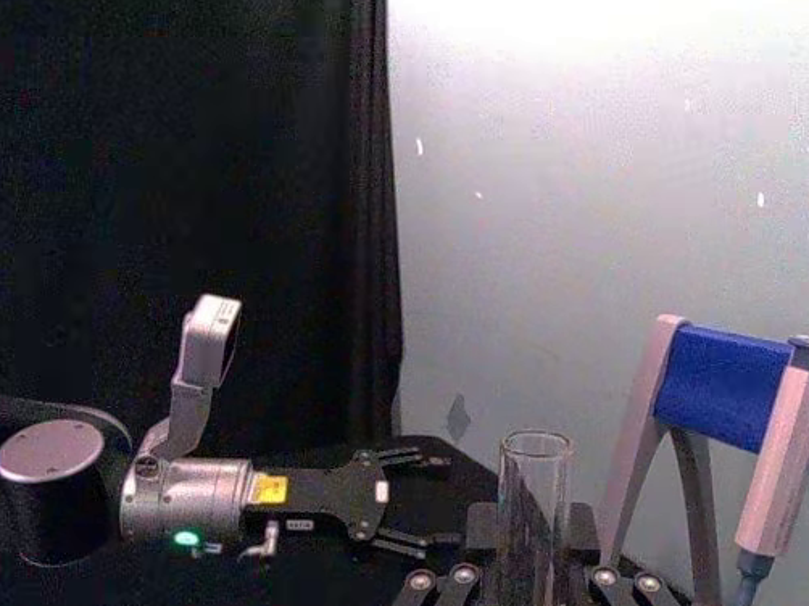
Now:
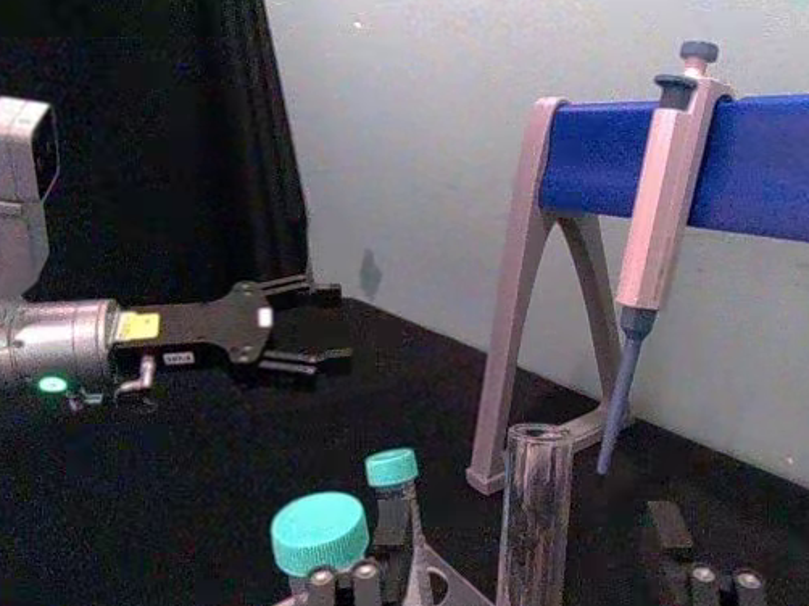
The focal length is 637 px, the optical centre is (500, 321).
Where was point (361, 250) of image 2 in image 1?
[452, 394]
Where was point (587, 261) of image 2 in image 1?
[692, 467]
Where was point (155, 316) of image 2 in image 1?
[283, 480]
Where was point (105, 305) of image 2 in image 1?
[244, 467]
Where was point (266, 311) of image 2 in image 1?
[383, 485]
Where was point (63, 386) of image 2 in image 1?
[195, 540]
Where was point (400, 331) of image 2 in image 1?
[484, 484]
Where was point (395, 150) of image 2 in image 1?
[500, 311]
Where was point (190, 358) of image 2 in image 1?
[310, 526]
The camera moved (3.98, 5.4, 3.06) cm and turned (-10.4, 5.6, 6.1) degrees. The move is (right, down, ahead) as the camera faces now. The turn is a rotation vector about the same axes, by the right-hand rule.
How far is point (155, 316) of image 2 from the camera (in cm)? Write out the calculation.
Same point in image 1: (283, 480)
Lens distortion: small
Without the rotation = (283, 480) rotated by (10.4, -5.6, -6.1) degrees = (232, 390)
Shift in x = 232 − 155 = 77 px
Pixels from centre = 232 − 500 = -268 px
Depth = (focal length × move right − pixels from centre × move ahead) ÷ shift = (637 × 3.98 − (-268) × 3.06) ÷ 77 = (2535.26 − (-820.08)) ÷ 77 = 3355.34 ÷ 77 = 43.6 cm
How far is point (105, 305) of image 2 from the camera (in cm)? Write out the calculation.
Same point in image 1: (244, 467)
Lens distortion: small
Without the rotation = (244, 467) rotated by (10.4, -5.6, -6.1) degrees = (189, 383)
Shift in x = 189 − 105 = 84 px
Pixels from centre = 189 − 500 = -311 px
Depth = (focal length × move right − pixels from centre × move ahead) ÷ shift = (637 × 3.98 − (-311) × 3.06) ÷ 84 = (2535.26 − (-951.66)) ÷ 84 = 3486.92 ÷ 84 = 41.5 cm
